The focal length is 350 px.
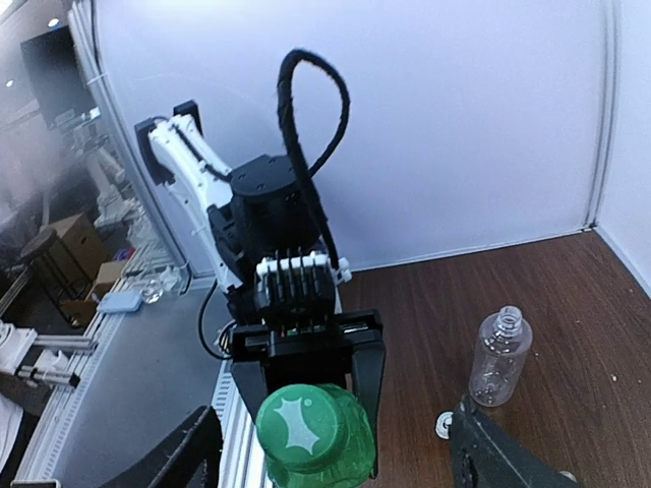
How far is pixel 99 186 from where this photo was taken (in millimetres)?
1140

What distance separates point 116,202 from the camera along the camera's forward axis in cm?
118.1

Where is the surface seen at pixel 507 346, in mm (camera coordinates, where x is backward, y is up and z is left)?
(-348, -119, -202)

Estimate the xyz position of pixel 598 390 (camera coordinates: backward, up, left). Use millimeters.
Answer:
(-374, -223, -401)

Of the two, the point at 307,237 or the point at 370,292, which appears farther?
the point at 370,292

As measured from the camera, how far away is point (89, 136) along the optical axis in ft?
2.155

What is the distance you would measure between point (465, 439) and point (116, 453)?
25.12 inches

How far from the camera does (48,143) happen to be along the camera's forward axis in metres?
2.807

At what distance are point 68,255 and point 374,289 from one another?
245.1cm

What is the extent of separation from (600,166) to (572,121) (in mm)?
138

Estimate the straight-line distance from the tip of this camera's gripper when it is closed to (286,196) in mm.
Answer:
161

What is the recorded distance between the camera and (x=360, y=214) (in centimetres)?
70.1

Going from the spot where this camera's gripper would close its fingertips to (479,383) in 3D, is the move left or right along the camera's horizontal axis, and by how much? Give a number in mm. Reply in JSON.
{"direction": "right", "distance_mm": 197}

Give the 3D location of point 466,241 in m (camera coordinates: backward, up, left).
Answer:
(-0.736, 0.001, -0.305)

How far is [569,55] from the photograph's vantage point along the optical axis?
1.600 ft

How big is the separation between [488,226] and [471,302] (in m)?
0.217

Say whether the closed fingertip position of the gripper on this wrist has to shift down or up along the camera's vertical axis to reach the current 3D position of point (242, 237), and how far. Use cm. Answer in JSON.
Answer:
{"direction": "up", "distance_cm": 5.8}

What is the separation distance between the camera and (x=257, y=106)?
0.574 metres

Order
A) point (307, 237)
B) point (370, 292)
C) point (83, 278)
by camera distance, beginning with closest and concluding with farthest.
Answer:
point (307, 237), point (370, 292), point (83, 278)

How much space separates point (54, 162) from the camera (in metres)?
2.862

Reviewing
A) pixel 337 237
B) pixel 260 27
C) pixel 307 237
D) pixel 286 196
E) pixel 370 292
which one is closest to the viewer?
pixel 286 196

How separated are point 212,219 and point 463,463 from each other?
11.75 inches

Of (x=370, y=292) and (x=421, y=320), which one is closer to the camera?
(x=421, y=320)

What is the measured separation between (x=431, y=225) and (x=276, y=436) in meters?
0.667

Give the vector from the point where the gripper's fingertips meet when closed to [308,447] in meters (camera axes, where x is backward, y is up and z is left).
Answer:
(-0.001, -0.009, 0.008)

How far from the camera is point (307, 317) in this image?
181 mm

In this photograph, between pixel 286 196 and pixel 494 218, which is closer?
pixel 286 196
